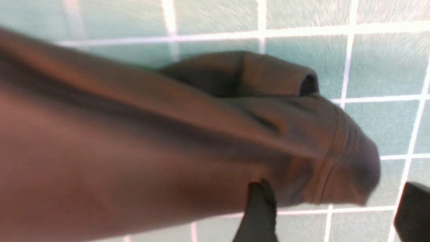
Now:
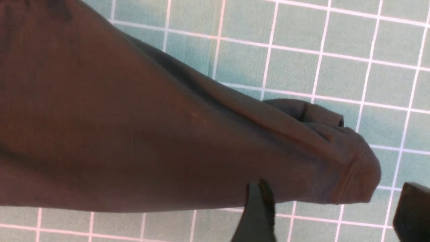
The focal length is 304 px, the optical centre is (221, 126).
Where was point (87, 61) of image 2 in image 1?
out of view
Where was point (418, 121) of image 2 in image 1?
out of view
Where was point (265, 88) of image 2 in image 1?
[178, 36]
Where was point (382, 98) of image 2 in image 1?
[388, 15]
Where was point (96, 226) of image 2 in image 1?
out of view
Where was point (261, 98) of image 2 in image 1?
[174, 56]
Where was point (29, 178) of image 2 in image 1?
out of view
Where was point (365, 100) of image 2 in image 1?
[357, 23]
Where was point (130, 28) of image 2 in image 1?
out of view
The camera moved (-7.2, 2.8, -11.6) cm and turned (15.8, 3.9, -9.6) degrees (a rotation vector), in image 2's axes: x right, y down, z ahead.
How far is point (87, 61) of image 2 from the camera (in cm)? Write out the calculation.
In image 1: out of view, so can't triangulate
Depth by eye ≈ 26.3 cm
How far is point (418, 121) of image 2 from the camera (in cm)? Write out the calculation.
In image 1: out of view, so can't triangulate
Depth by eye ≈ 29.6 cm
